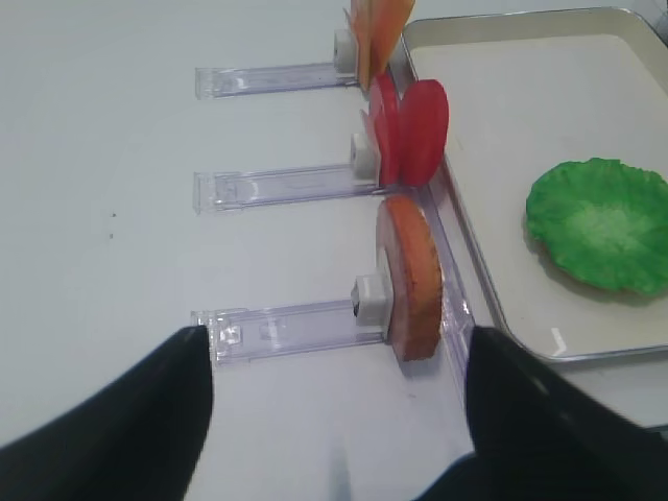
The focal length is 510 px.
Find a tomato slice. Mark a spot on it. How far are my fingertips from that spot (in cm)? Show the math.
Where the fingertips would meet: at (339, 345), depth ≈ 12.1 cm
Tomato slice: at (423, 106), depth ≈ 36.5 cm
Forward = object depth − fingertip depth = 36.5 − 12.1 = 24.4 cm
Right of the fingertips ≈ 6.2 cm
Down from the fingertips ≈ -11.4 cm
Total distance = √(forward² + right² + down²) = √(24.4² + 6.2² + (-11.4)²) = 27.6 cm
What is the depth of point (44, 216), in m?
0.394
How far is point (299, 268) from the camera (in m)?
0.370
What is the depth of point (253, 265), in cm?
37.1
